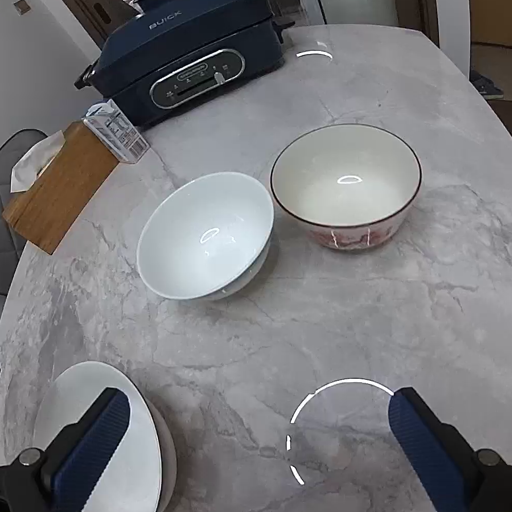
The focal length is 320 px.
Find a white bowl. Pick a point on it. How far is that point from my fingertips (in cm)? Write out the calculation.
Where the fingertips would meet: at (260, 386), depth ≈ 12.9 cm
White bowl: at (204, 236), depth ≈ 28.7 cm
Forward = object depth - fingertip depth = 28.7 - 12.9 = 15.8 cm
Right of the fingertips ≈ -5.1 cm
Down from the fingertips ≈ -9.5 cm
Distance = √(forward² + right² + down²) = √(15.8² + (-5.1)² + (-9.5)²) = 19.1 cm
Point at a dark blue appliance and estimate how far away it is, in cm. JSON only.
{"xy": [192, 41], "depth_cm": 33.2}
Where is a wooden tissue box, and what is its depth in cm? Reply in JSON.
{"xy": [40, 213], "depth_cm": 37.9}
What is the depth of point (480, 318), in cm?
19.2
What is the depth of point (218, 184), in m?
0.260
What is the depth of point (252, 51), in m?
0.370
